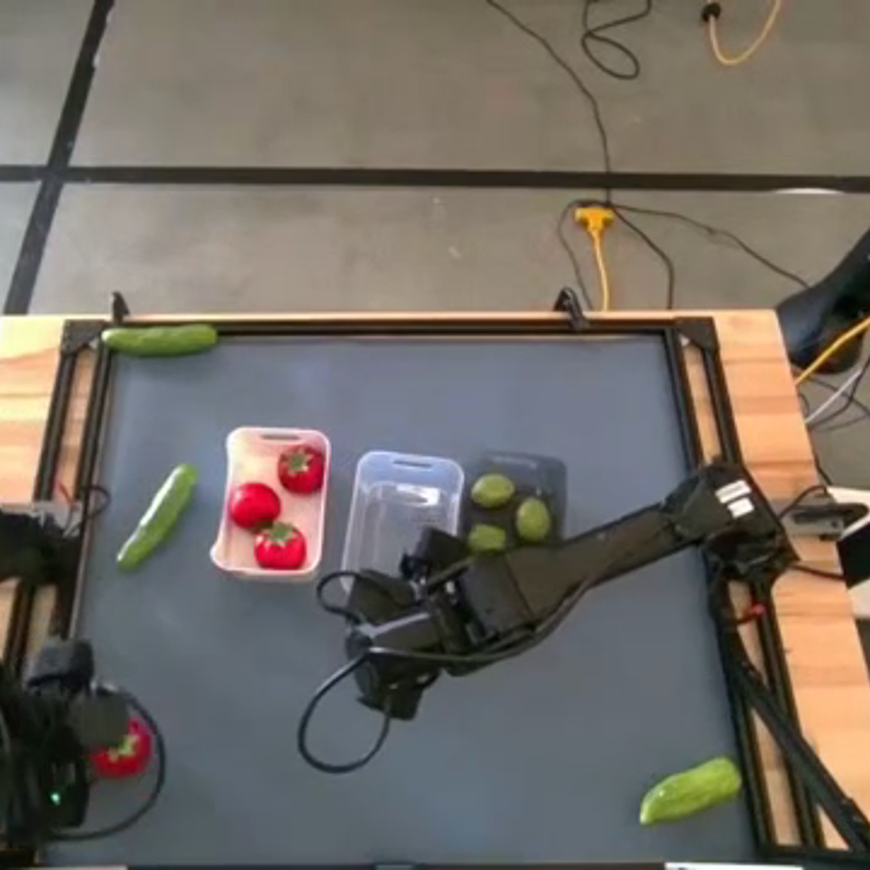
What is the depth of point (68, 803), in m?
0.758
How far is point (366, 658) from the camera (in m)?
0.642
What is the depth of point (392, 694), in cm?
72.7
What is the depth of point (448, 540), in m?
0.785
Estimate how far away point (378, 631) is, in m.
0.621
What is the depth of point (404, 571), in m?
0.792
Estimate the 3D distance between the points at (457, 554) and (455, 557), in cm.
0.4
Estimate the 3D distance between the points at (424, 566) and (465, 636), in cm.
16.4
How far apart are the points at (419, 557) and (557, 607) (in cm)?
20.4
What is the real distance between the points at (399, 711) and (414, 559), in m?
0.145
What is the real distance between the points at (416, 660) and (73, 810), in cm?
40.4
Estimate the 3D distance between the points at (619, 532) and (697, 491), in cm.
7.7
